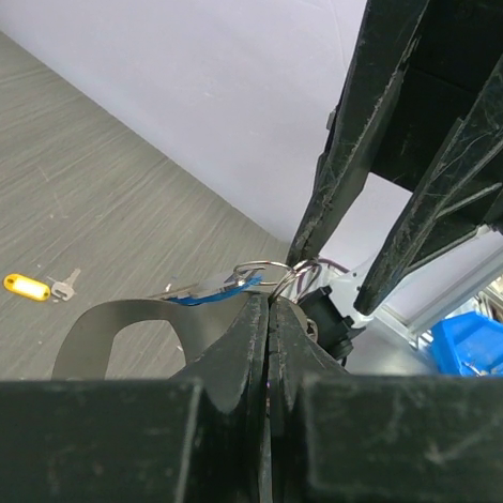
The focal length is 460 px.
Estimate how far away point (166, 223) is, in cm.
72.9
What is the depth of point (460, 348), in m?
0.966
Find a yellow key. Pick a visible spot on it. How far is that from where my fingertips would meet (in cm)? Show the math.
Where the fingertips would meet: pixel (265, 304), depth: about 14.9 cm
Yellow key: pixel (19, 284), depth: about 50.8 cm
Ahead = object depth - fingertip depth = 50.8 - 14.9 = 35.9 cm
Right of the fingertips: about -27.8 cm
Down from the fingertips: about 2.1 cm
Distance = sqrt(ahead^2 + right^2 + down^2) = sqrt(35.9^2 + (-27.8)^2 + 2.1^2) = 45.5 cm
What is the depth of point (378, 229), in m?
0.865
